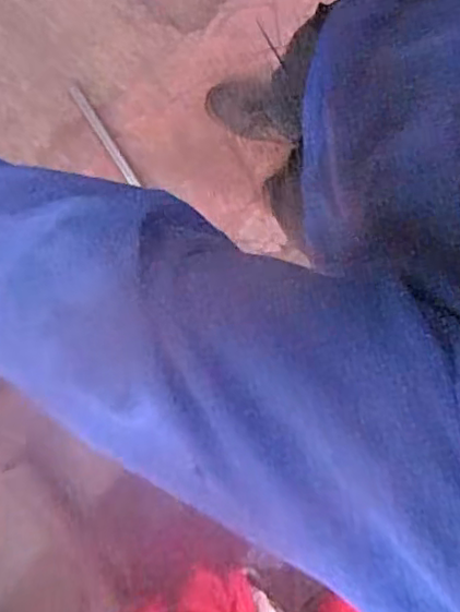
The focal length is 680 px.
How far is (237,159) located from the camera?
131.7 cm

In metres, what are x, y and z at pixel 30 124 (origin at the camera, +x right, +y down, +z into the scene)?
(-0.402, -0.372, 1.357)

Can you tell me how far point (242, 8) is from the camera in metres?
1.296

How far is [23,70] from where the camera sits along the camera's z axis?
1.405 meters

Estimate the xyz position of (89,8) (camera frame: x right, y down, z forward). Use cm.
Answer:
(-29.8, -62.3, 134.0)

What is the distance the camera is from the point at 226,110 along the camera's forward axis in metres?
1.287

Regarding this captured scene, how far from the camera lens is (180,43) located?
4.343 feet

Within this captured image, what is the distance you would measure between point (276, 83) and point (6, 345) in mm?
841

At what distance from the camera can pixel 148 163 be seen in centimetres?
133.4

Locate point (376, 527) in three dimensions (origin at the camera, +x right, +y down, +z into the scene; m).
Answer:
(0.041, 0.057, 0.203)

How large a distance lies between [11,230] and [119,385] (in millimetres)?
84

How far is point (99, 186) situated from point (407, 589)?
215mm

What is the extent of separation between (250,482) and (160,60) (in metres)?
1.256

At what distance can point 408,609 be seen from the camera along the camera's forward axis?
200mm

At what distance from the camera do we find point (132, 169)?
135.8 centimetres

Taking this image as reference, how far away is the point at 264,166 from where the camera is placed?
1.320 m
